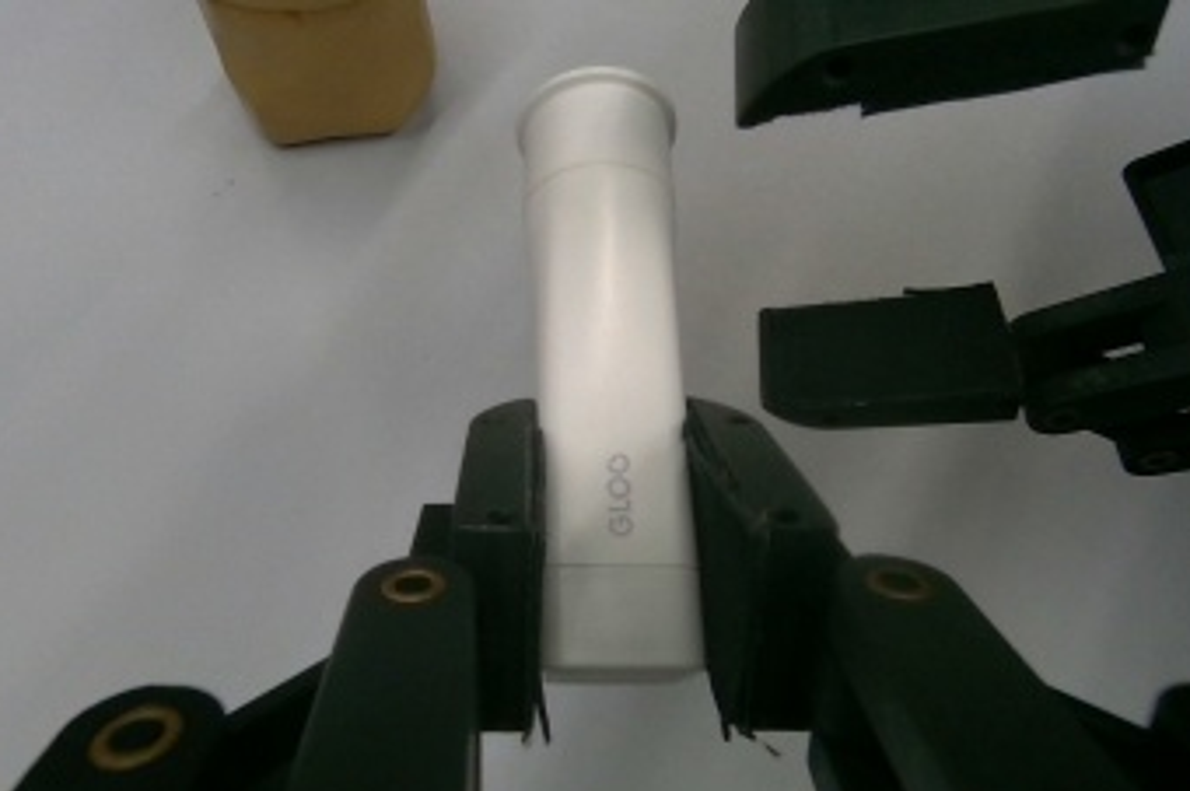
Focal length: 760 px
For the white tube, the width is 1.6cm.
